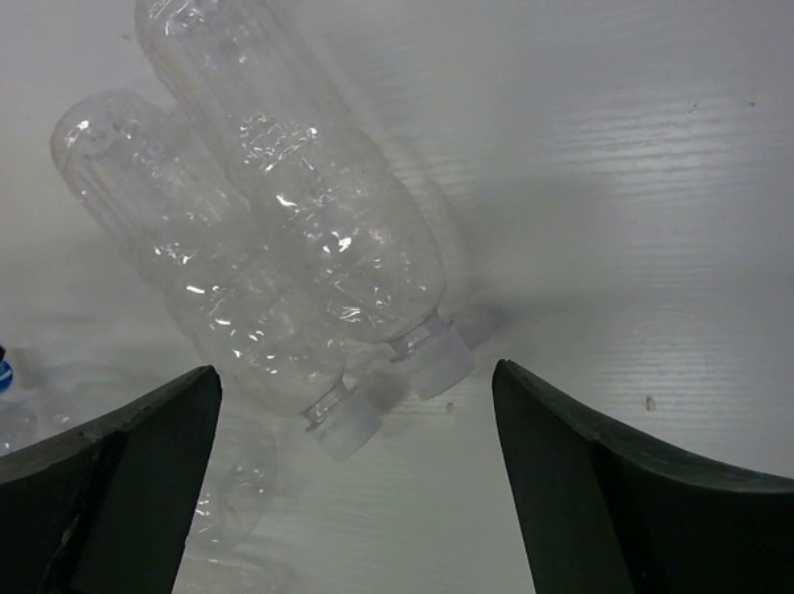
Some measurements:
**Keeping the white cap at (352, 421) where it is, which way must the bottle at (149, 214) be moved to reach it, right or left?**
right

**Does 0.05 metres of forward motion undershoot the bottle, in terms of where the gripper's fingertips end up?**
yes

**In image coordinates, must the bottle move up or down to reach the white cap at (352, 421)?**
down

